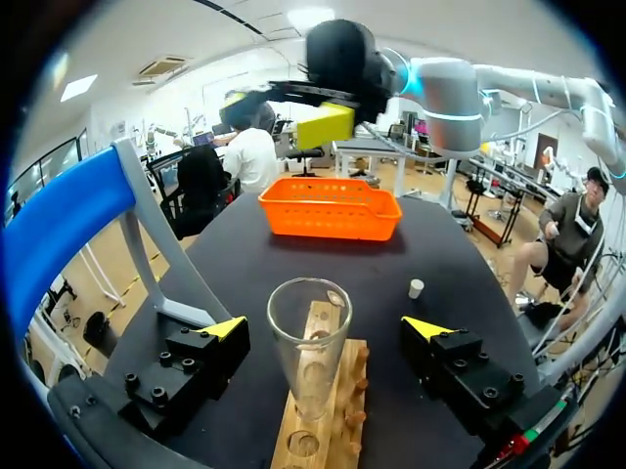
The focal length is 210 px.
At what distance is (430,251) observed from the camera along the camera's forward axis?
404 mm

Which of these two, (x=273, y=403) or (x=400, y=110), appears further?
(x=400, y=110)

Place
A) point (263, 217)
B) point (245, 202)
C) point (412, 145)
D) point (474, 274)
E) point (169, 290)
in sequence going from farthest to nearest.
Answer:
point (412, 145) > point (245, 202) > point (263, 217) > point (474, 274) > point (169, 290)

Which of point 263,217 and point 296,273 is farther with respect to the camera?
point 263,217

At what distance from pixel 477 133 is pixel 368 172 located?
2851mm

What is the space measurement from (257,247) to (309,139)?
13.10 inches

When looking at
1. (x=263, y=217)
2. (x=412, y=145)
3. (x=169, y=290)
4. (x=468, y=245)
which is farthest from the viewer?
(x=412, y=145)

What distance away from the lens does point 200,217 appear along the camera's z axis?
42.01 inches

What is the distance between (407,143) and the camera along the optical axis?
406.3 centimetres

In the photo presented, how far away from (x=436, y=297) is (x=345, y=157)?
150.9 centimetres

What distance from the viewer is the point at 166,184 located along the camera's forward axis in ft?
12.169

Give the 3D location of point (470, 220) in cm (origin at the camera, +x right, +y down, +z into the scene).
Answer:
(168.7, -27.2, 191.9)

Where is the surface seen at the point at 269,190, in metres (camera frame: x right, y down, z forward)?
(-0.120, -0.123, 0.449)

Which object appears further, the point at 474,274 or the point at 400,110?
the point at 400,110

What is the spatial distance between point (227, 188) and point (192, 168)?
26.5 centimetres

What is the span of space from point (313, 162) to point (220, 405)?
390.7cm

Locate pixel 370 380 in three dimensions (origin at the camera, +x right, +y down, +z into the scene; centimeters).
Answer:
(5.6, 16.1, 20.2)

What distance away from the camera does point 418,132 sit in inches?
158.47

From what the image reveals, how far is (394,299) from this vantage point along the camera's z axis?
12.00 inches

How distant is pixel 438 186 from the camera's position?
3118mm

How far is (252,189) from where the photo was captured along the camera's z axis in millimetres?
1487

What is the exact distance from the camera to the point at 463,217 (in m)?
1.943

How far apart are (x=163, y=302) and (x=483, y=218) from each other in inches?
126.33
